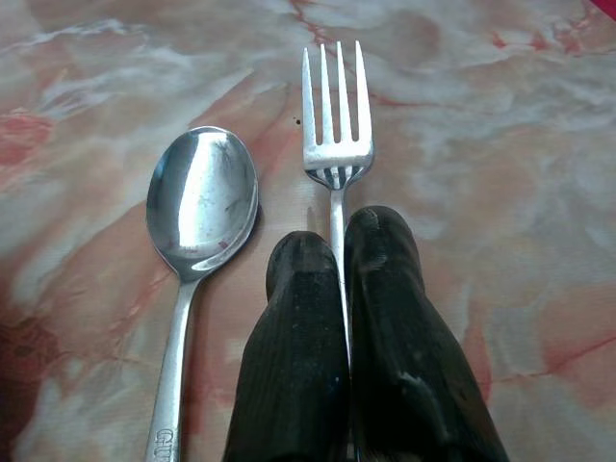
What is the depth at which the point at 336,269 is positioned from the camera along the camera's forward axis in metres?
0.088

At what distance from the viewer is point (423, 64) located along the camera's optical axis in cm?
20.5

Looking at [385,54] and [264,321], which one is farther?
[385,54]

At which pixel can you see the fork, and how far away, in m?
(338,154), 0.131 m

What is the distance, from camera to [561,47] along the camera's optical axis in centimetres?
21.2

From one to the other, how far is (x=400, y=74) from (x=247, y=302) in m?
0.145

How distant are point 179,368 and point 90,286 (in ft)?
0.152

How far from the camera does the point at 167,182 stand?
13.5cm

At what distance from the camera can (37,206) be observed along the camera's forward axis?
0.152 m

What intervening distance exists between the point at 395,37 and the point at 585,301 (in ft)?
0.567

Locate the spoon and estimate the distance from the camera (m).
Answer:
(199, 203), 0.129 m

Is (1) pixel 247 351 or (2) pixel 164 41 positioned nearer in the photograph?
(1) pixel 247 351

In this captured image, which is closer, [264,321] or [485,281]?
[264,321]

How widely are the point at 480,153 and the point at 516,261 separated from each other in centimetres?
5.4

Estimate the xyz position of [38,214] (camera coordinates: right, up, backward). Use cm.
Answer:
(-10.4, 0.7, -15.0)

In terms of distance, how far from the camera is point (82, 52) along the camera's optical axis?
0.733 feet

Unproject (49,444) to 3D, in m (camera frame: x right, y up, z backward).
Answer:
(-0.068, -0.056, -0.102)

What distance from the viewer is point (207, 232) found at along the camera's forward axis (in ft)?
0.410

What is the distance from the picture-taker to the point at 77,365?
11.4 cm
